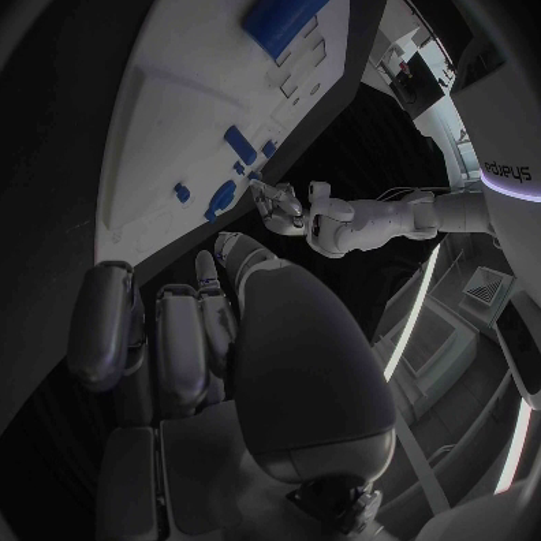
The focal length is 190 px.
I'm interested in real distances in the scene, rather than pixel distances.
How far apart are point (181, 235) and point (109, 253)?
16.8 centimetres

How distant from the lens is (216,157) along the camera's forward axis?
0.645ft

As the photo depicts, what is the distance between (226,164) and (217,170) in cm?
2.5

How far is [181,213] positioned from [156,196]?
4.40 inches

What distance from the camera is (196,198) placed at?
0.264m

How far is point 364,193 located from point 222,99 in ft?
4.146

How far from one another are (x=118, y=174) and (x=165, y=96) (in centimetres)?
5.2

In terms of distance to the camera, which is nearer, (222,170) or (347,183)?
(222,170)

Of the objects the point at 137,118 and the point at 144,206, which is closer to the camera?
the point at 137,118

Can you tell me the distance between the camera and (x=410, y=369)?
1.666m

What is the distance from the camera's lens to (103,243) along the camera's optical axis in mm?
134

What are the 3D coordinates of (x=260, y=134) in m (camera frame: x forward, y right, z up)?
(0.261, -0.013, 0.171)

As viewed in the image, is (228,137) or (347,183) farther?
(347,183)

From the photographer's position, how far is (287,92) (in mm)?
183

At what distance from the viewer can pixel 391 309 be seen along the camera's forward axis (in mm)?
2291

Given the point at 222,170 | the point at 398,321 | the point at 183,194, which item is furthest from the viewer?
the point at 398,321

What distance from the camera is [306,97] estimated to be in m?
0.267

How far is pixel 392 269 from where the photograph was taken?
120.7cm

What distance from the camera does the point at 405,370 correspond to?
5.666 feet

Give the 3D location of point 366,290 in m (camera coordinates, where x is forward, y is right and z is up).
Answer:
(1.198, 0.679, -0.101)

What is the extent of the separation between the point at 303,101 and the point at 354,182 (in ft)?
3.331

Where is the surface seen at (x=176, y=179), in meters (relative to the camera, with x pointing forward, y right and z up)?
(0.160, -0.091, 0.074)

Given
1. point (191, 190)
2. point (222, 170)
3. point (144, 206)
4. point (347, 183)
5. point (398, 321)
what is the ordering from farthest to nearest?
point (398, 321), point (347, 183), point (222, 170), point (191, 190), point (144, 206)
